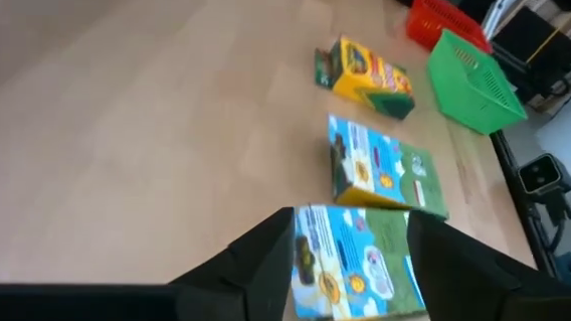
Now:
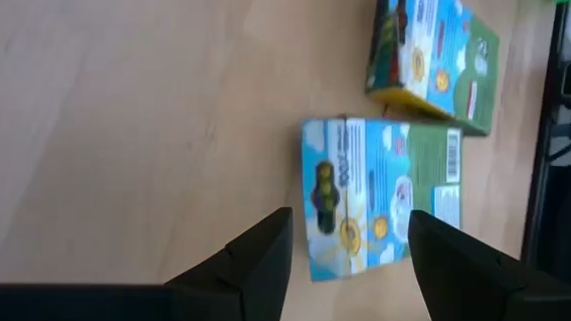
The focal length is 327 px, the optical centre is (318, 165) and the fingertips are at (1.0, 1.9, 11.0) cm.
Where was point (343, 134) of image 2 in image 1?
[310, 215]
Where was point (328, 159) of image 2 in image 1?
[302, 233]
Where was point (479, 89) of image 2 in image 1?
[423, 185]
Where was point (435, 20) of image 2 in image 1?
[369, 147]
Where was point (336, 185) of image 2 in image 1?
[311, 249]
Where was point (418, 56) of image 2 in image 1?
[360, 166]
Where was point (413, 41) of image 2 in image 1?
[353, 158]
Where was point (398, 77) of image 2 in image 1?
[346, 179]
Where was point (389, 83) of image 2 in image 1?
[344, 186]
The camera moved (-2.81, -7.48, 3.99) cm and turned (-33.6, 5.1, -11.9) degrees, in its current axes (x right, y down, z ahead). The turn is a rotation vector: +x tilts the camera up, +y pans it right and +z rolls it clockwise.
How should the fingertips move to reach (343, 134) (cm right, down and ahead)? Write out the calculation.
Same point in image 1: (310, 215)
Lens distortion: small
With the camera's turn undone = (310, 215) rotated by (33.6, -5.1, 11.9) degrees = (289, 8)
Parallax in y = 8 - 134 = -126 px
Pixels from centre = 8 - 165 = -157 px
Depth = (focal length × move down - pixels from centre × move ahead) / parallax = (327 × (-7.48) - (-157) × 3.99) / (-126) = (-2445.96 - (-626.43)) / (-126) = -1819.53 / (-126) = 14.4 cm
Right of the camera = (x - centre x) × depth / focal length = (343 - 318) × 14.4 / 327 = 1.1 cm
Down from the camera = (y - centre y) × depth / focal length = (134 - 165) × 14.4 / 327 = -1.4 cm
From the fingertips = (right, down, depth) - fingertips = (1.1, -1.4, 14.4) - (1.0, 1.9, 11.0) = (0.1, -3.3, 3.4) cm
Between the fingers? no
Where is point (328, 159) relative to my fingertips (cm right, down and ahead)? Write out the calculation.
Same point in image 1: (302, 233)
Lens distortion: small
With the camera's turn undone = (302, 233) rotated by (33.6, -5.1, 11.9) degrees = (277, 26)
Parallax in y = 26 - 159 = -133 px
Pixels from centre = 26 - 165 = -139 px
Depth = (focal length × move down - pixels from centre × move ahead) / parallax = (327 × (-7.48) - (-139) × 3.99) / (-133) = (-2445.96 - (-554.61)) / (-133) = -1891.35 / (-133) = 14.2 cm
Right of the camera = (x - centre x) × depth / focal length = (328 - 318) × 14.2 / 327 = 0.4 cm
Down from the camera = (y - centre y) × depth / focal length = (159 - 165) × 14.2 / 327 = -0.3 cm
From the fingertips = (right, down, depth) - fingertips = (0.4, -0.3, 14.2) - (1.0, 1.9, 11.0) = (-0.6, -2.2, 3.2) cm
Between the fingers? no
